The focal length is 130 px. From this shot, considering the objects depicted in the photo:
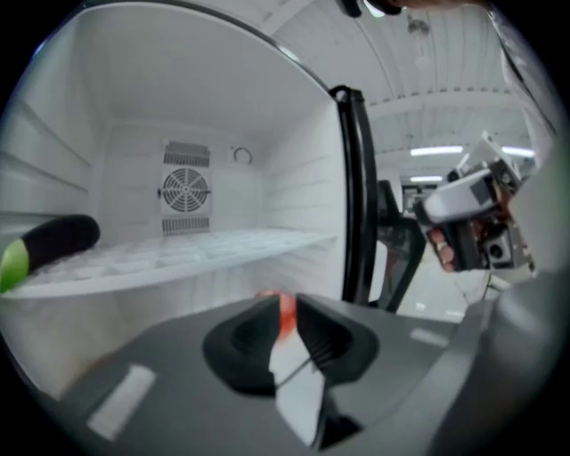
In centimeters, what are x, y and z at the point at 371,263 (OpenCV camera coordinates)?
(13.6, 5.5, 18.8)

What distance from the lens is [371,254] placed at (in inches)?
7.35

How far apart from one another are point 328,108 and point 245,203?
0.251m

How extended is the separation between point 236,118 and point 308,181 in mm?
182

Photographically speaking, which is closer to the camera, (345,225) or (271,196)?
(345,225)

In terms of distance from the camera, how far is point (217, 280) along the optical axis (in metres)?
0.260

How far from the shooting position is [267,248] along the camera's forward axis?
12.5 cm

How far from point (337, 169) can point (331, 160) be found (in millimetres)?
19

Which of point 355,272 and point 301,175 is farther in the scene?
point 301,175

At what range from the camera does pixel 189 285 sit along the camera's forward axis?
21.9cm

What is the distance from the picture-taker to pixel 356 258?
0.636 ft

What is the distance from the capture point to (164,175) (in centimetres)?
17.9

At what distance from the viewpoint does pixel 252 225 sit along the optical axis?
1.012 ft

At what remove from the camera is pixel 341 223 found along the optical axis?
0.635 ft

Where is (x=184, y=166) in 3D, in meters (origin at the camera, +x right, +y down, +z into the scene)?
(-0.187, -0.114, 0.203)

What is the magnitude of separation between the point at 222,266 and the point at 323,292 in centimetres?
19.6

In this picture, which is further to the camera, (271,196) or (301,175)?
(271,196)
